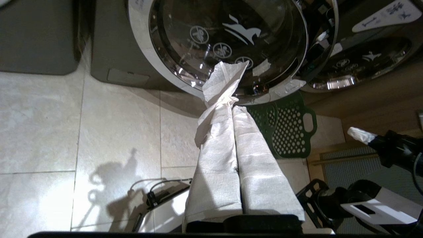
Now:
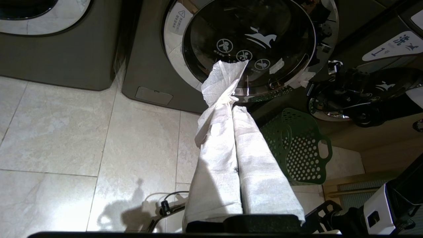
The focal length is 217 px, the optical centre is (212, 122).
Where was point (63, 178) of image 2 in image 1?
[36, 176]
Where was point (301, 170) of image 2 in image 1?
[286, 143]
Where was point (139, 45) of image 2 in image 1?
[102, 23]
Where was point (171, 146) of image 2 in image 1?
[153, 130]
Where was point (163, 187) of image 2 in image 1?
[148, 173]
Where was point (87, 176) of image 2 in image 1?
[64, 171]
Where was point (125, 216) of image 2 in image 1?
[111, 207]
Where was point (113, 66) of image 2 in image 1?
[77, 45]
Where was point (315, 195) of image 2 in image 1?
[299, 165]
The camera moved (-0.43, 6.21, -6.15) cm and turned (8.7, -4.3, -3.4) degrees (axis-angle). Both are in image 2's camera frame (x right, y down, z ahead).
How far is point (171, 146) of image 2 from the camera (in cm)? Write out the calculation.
Same point in image 1: (153, 130)
Lens distortion: small
With the camera's turn undone = (153, 130) rotated by (-8.7, 4.3, 3.4) degrees = (168, 160)
Parallax in y = 160 - 146 = 14 px
Pixels from centre = 160 - 122 = 38 px
Depth = (focal length × move down - pixels from centre × move ahead) / parallax = (217 × 6.21 - 38 × (-6.15)) / 14 = (1347.57 - (-233.7)) / 14 = 1581.27 / 14 = 112.9 cm
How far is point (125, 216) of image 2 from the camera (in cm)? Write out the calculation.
Same point in image 1: (111, 207)
Lens distortion: small
With the camera's turn undone = (111, 207) rotated by (-8.7, 4.3, 3.4) degrees = (118, 238)
Parallax in y = 238 - 216 = 22 px
Pixels from centre = 238 - 122 = 116 px
Depth = (focal length × move down - pixels from centre × move ahead) / parallax = (217 × 6.21 - 116 × (-6.15)) / 22 = (1347.57 - (-713.4)) / 22 = 2060.97 / 22 = 93.7 cm
